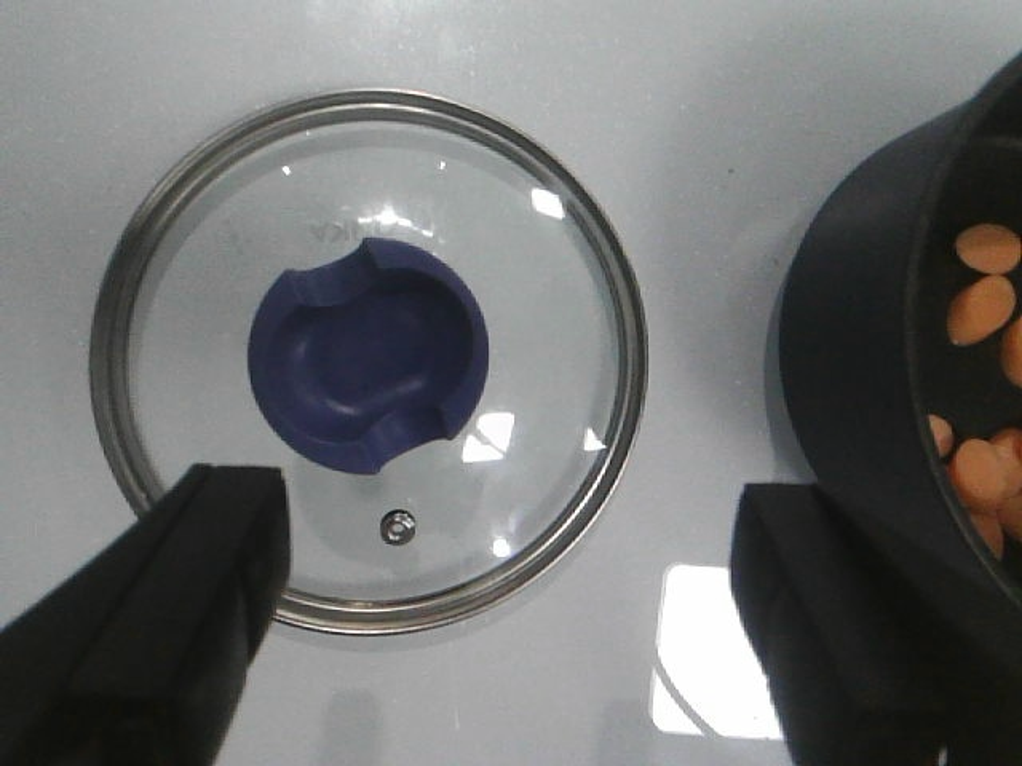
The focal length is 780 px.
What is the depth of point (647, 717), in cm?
26.2
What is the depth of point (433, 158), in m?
0.262
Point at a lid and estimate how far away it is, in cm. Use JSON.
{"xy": [368, 296], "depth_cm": 20.8}
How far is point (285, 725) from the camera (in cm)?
25.0
